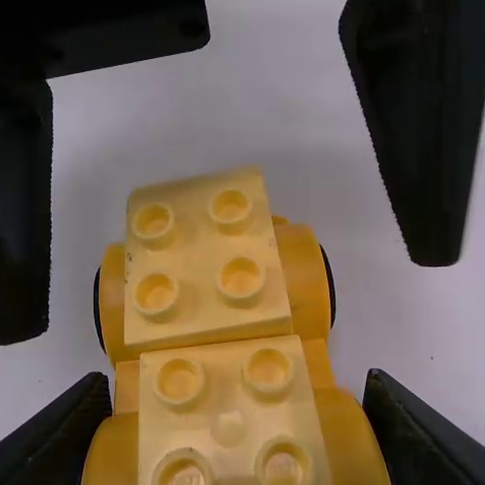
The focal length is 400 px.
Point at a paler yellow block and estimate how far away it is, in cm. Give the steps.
Position in the image: (228, 414)
Opposite edges: (140, 412), (316, 411)
Apparent span = √((316 − 140)² + (412 − 411)²) = 176 px
Physical span ≈ 3.2 cm
Depth = focal length × physical span ÷ apparent span = 400 × 3.2 ÷ 176 = 7.3 cm
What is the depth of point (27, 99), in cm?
10.3
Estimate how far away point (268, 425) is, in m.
0.070
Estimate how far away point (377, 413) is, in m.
0.085
